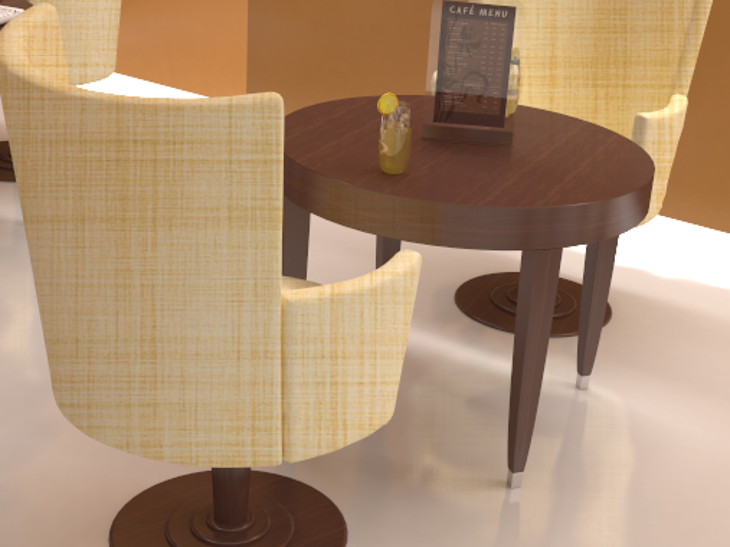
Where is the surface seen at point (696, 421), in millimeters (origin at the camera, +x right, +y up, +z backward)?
(844, -376, -3187)

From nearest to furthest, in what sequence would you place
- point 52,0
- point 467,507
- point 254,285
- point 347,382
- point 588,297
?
1. point 254,285
2. point 347,382
3. point 467,507
4. point 588,297
5. point 52,0

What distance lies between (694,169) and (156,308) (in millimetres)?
2655

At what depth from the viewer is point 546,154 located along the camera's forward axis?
2.91m

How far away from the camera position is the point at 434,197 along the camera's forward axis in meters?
2.57

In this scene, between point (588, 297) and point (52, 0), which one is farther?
point (52, 0)

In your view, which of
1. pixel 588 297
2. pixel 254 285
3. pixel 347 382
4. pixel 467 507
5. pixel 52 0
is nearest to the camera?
pixel 254 285

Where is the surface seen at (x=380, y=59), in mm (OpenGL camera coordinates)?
(64, 804, -4868)

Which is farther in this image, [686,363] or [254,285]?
[686,363]

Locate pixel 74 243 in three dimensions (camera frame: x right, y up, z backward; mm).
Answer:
(-460, 46, -2086)

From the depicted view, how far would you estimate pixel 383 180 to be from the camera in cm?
265

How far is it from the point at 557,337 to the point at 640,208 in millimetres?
919

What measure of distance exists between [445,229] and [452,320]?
1148 mm

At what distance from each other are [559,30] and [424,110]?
33.3 inches

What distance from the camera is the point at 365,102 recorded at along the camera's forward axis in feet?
10.6

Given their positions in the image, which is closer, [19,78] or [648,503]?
[19,78]

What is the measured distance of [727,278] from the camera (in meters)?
4.13

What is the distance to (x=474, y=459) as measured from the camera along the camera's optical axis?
2953 mm

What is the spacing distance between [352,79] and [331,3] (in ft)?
0.96

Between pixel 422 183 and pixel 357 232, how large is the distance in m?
1.67

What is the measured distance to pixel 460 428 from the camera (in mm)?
3091

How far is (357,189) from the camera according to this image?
261 cm

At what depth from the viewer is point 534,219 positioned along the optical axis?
101 inches
